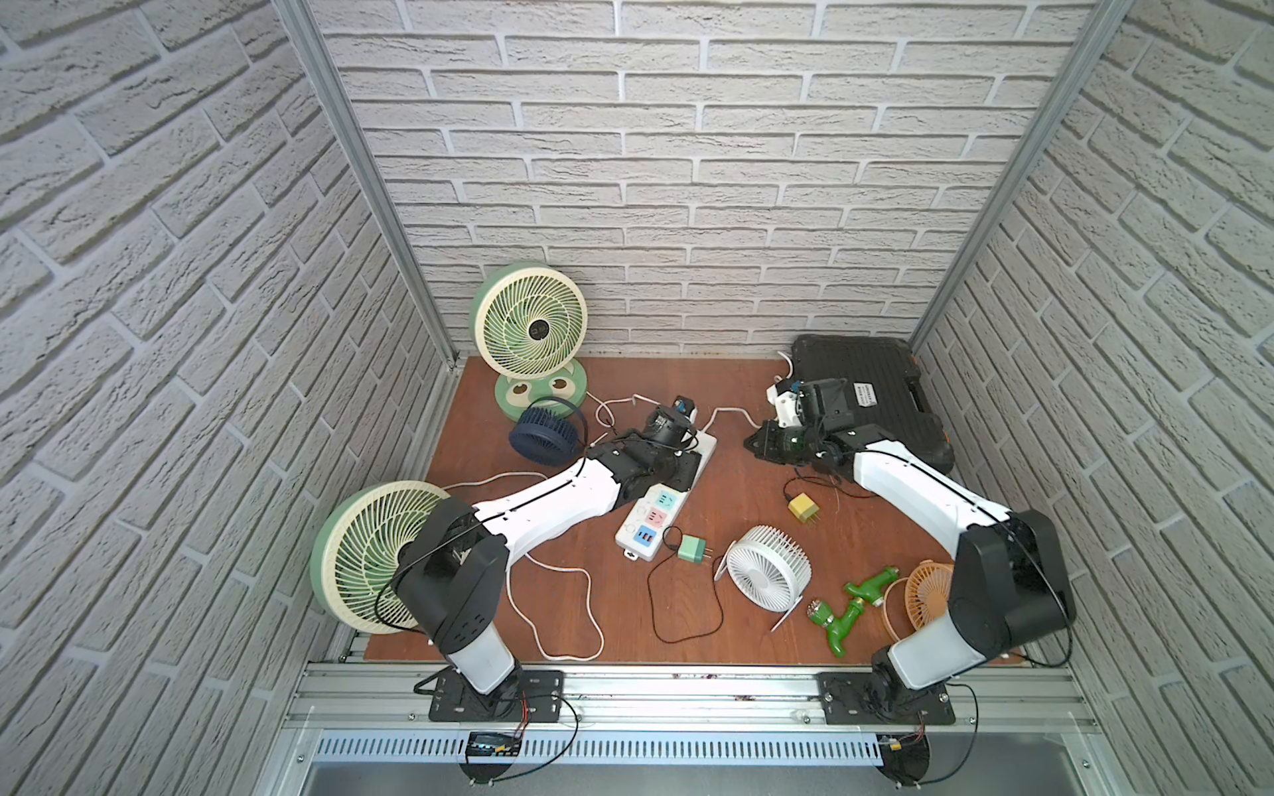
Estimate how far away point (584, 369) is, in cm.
117.9
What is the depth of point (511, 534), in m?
0.47
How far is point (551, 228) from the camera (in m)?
0.99
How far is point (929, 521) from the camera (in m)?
0.53
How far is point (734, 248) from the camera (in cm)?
103.3
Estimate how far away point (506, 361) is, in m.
0.94
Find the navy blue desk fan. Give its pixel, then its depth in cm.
(543, 435), 92.9 cm
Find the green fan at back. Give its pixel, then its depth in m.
(529, 319), 0.930 m
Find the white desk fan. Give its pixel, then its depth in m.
(768, 568), 0.767 m
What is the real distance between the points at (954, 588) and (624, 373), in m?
0.85
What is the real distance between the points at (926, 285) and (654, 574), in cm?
88.2
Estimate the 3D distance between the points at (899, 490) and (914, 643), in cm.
21.3
